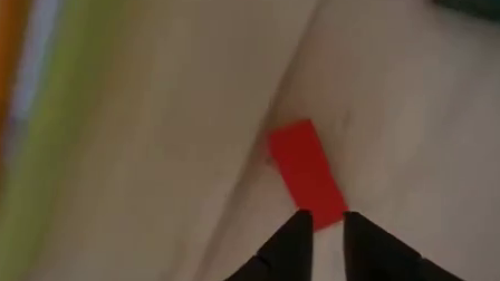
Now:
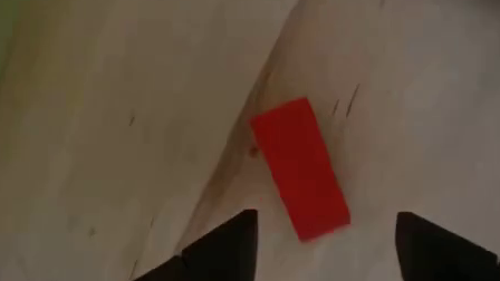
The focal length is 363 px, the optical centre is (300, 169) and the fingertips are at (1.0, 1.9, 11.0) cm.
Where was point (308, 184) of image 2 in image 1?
[312, 187]
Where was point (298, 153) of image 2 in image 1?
[303, 163]
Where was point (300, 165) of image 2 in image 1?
[305, 172]
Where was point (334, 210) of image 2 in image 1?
[333, 207]
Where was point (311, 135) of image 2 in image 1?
[313, 148]
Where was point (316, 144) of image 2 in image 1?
[317, 155]
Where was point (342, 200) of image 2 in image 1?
[340, 198]
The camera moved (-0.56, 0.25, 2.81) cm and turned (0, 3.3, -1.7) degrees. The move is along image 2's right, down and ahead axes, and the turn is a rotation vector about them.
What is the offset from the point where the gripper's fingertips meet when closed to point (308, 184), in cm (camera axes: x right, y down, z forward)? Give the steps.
In image 1: (312, 187)
Lens distortion: small
With the camera's turn undone = (312, 187) rotated by (0, -3.3, 1.7) degrees = (291, 187)
Parallax in x = 291 - 308 = -17 px
Pixels from centre = 291 - 300 = -9 px
Depth = (focal length * move right - pixels from centre * move ahead) / parallax = (363 * (-0.56) - (-9) * 2.81) / (-17) = (-203.28 - (-25.29)) / (-17) = -177.99 / (-17) = 10.5 cm
Right of the camera = (x - centre x) * depth / focal length = (308 - 300) * 10.5 / 363 = 0.2 cm
Down from the camera = (y - centre y) * depth / focal length = (184 - 169) * 10.5 / 363 = 0.4 cm
Offset = (right, down, depth) - fingertips = (0.2, 0.4, 10.5) - (1.0, 1.9, 11.0) = (-0.8, -1.5, -0.5) cm
Would closing now pinch that exact spot? maybe
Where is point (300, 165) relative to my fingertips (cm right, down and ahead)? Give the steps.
In image 1: (305, 172)
Lens distortion: small
With the camera's turn undone = (305, 172) rotated by (0, -3.3, 1.7) degrees = (284, 172)
Parallax in x = 284 - 300 = -16 px
Pixels from centre = 284 - 300 = -16 px
Depth = (focal length * move right - pixels from centre * move ahead) / parallax = (363 * (-0.56) - (-16) * 2.81) / (-16) = (-203.28 - (-44.96)) / (-16) = -158.32 / (-16) = 9.9 cm
Right of the camera = (x - centre x) * depth / focal length = (300 - 300) * 9.9 / 363 = 0.0 cm
Down from the camera = (y - centre y) * depth / focal length = (165 - 169) * 9.9 / 363 = -0.1 cm
Offset = (right, down, depth) - fingertips = (0.0, -0.1, 9.9) - (1.0, 1.9, 11.0) = (-1.0, -2.0, -1.1) cm
Would closing now pinch that exact spot? no
